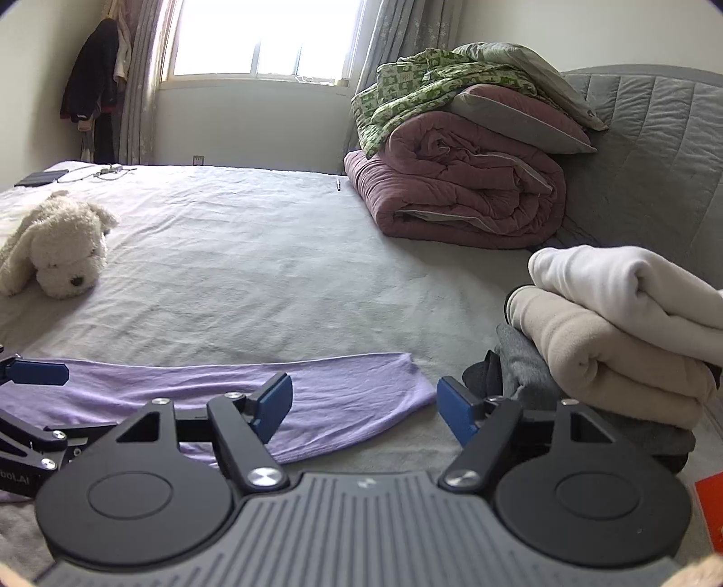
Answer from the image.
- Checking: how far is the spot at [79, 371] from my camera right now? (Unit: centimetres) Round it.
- ~24 centimetres
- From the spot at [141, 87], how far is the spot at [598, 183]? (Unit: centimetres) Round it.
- ~258 centimetres
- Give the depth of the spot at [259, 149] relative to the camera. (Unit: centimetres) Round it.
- ~208 centimetres
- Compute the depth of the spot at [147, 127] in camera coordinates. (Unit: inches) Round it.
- ~70 inches
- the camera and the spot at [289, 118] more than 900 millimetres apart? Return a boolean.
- True
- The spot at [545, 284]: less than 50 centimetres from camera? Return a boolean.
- True
